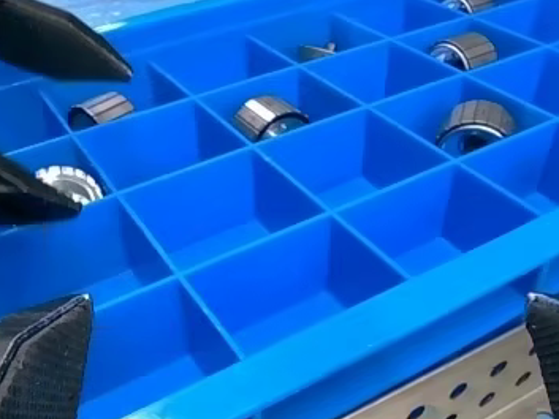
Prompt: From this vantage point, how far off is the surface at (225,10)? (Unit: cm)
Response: 32.5 centimetres.

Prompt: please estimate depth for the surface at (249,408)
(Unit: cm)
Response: 12.7 centimetres.

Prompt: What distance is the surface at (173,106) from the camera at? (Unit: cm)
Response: 27.1 centimetres.

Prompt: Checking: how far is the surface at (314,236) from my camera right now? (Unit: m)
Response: 0.207 metres.

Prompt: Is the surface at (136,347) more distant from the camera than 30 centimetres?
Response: No.

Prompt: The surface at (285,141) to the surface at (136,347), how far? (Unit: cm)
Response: 10.5 centimetres.

